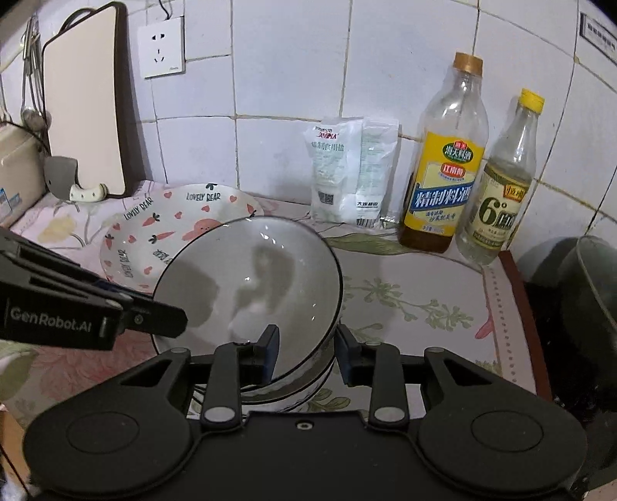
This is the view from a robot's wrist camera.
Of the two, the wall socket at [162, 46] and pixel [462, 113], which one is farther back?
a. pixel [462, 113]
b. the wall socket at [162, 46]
b
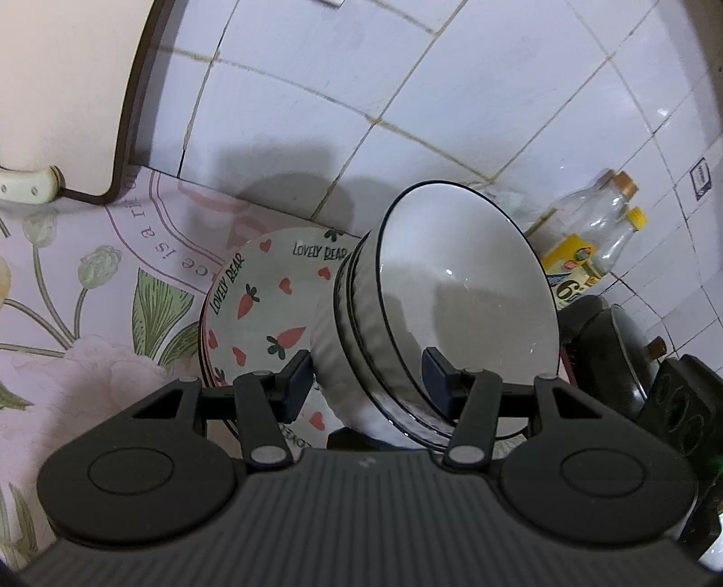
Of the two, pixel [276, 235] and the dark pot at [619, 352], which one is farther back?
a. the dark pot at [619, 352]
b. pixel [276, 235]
a
